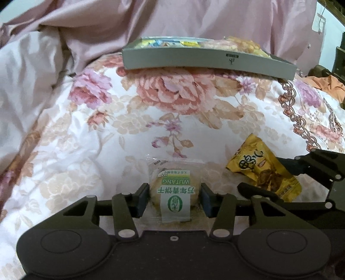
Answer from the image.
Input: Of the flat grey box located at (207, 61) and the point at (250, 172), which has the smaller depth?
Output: The point at (250, 172)
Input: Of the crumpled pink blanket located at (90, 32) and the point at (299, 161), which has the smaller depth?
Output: The point at (299, 161)
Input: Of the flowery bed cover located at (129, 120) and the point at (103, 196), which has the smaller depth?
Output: The point at (103, 196)
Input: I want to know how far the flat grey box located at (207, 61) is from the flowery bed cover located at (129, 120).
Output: Around 161 mm
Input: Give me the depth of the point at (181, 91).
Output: Around 281 mm
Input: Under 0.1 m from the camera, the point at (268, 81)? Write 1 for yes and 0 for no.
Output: 0
